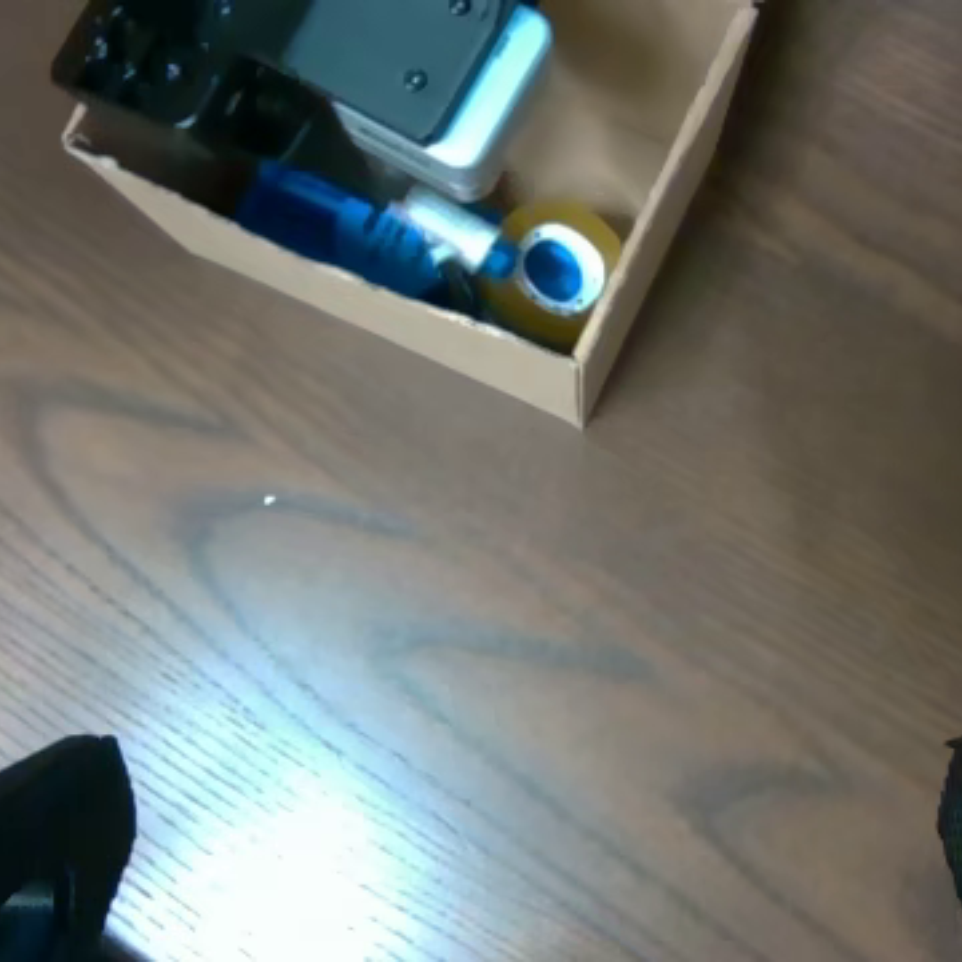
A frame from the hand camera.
The gripper's remaining advance to be level with the box located at (615,145) is 32.9 cm.
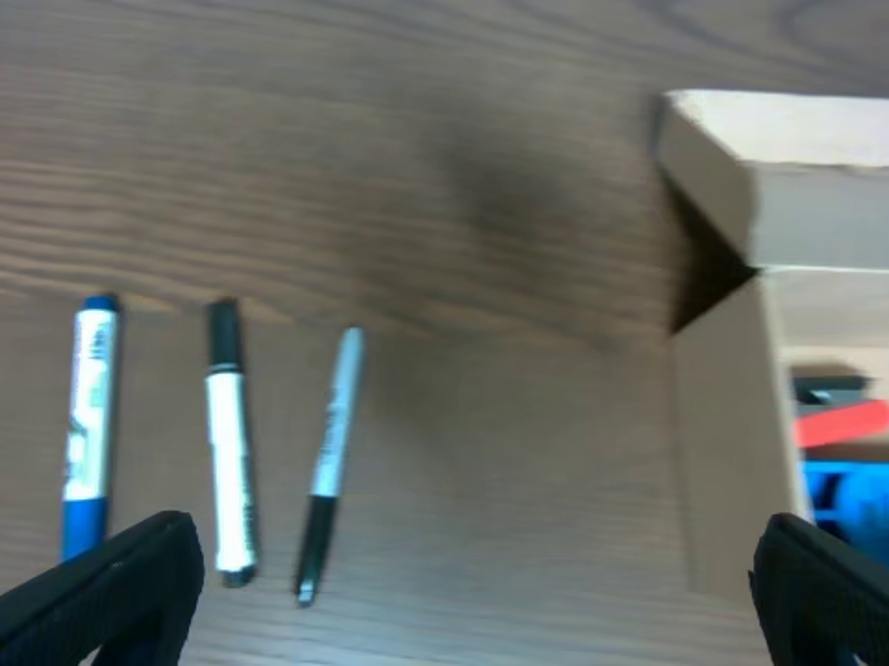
The gripper's remaining advance to be level with the blue-capped marker located at (95,322) is 20.1 cm.
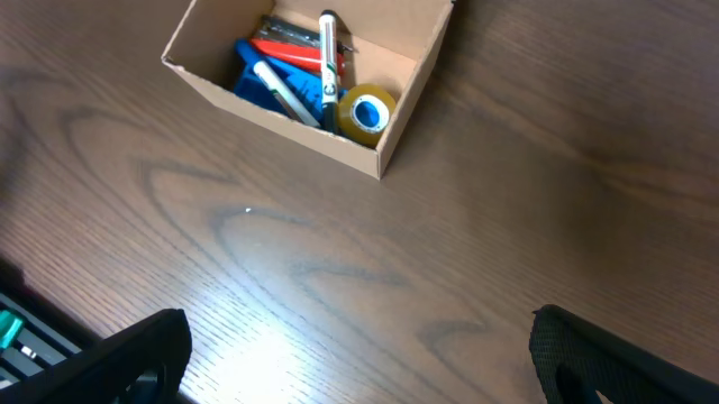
The gripper's remaining advance to be level with the box located at (396,28) is 30.4 cm.
